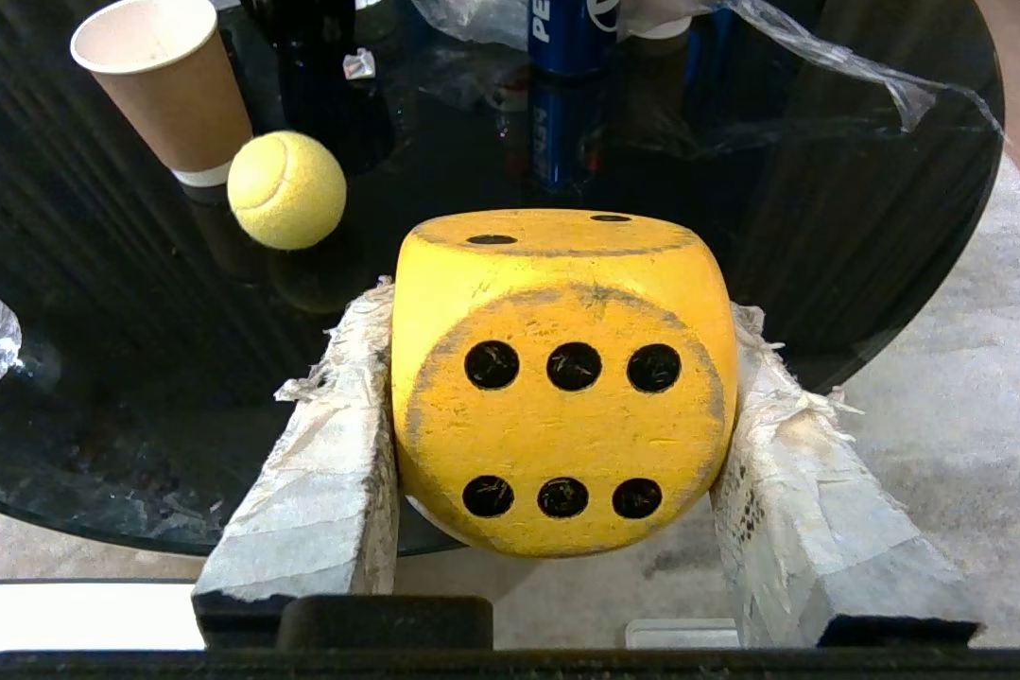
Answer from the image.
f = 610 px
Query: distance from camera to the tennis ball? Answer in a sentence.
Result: It's 325 mm away.
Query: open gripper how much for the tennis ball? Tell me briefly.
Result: 64 mm, roughly.
